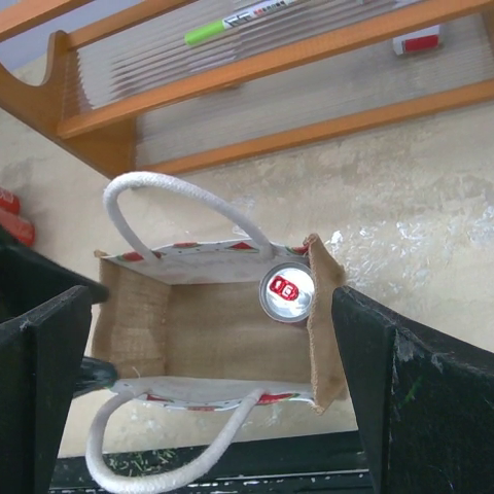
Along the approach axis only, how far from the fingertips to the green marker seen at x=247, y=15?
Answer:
339 millimeters
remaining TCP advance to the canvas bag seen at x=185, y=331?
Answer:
157 millimeters
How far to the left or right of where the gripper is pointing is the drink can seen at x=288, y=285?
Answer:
right by 62 millimeters
